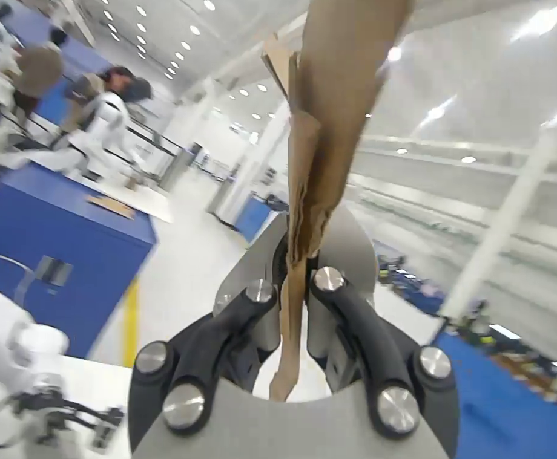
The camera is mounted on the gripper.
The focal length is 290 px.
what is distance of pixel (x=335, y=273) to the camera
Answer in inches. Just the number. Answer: 3.7
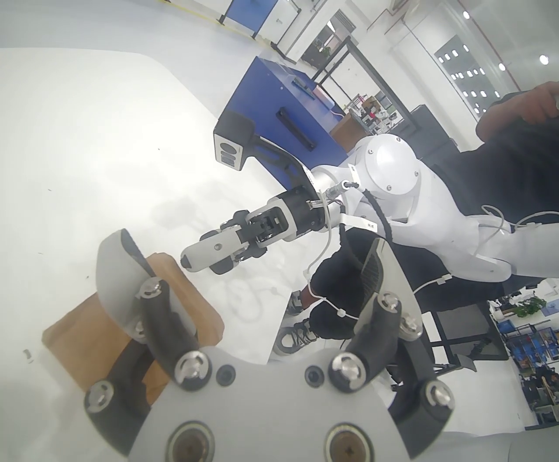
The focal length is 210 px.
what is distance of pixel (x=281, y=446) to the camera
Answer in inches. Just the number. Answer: 1.8
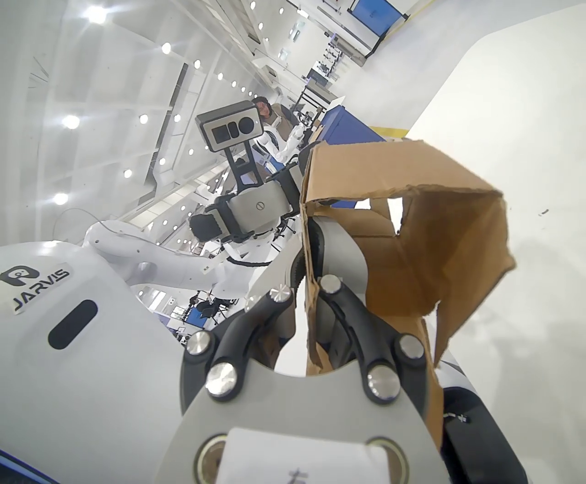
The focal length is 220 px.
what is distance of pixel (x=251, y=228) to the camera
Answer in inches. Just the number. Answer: 9.0
